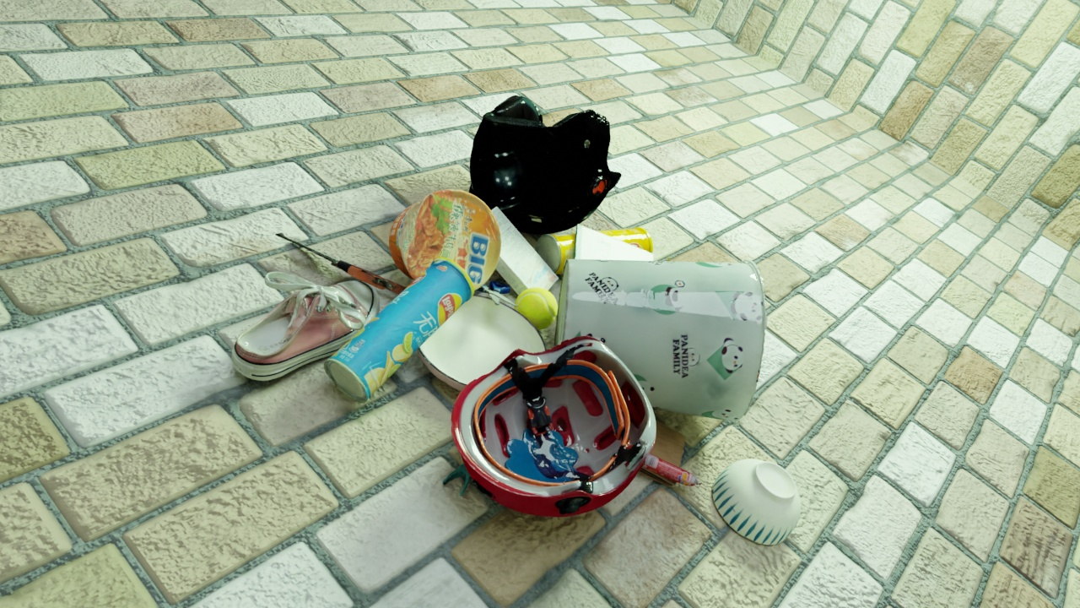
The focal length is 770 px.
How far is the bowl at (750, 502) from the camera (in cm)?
102.4
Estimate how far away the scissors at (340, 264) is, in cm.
109.2
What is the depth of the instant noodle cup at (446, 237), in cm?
112.5
